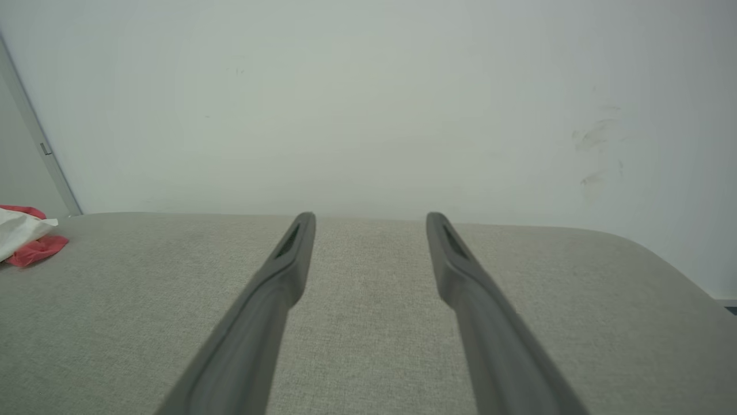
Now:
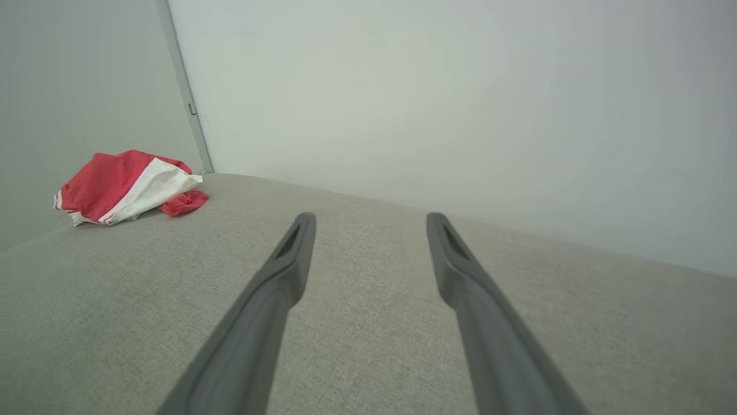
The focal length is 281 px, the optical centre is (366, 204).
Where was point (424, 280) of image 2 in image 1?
hidden
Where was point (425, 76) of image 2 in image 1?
[288, 97]
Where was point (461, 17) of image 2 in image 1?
[309, 45]
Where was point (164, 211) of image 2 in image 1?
[14, 263]
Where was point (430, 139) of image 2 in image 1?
[305, 152]
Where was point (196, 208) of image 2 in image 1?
[53, 254]
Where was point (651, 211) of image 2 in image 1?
[481, 189]
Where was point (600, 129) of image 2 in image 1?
[432, 130]
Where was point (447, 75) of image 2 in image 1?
[307, 95]
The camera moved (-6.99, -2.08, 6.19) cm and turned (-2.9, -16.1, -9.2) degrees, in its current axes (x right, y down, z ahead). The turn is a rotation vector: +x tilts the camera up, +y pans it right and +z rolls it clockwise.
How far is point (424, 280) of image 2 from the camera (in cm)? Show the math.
In image 1: hidden, so can't triangulate
Depth by eye ~ 29.1 cm
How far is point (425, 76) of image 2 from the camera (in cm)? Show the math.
In image 1: (288, 97)
Lens distortion: small
Corrected for the turn = (288, 97) rotated by (2.9, 16.1, 9.2) degrees = (387, 79)
Disparity in x = 387 - 425 = -38 px
Pixels from centre = 387 - 366 = 21 px
Depth = (focal length * move right - pixels from centre * move ahead) / disparity = (281 * (-6.99) - 21 * 6.19) / (-38) = (-1964.19 - 129.99) / (-38) = -2094.18 / (-38) = 55.1 cm
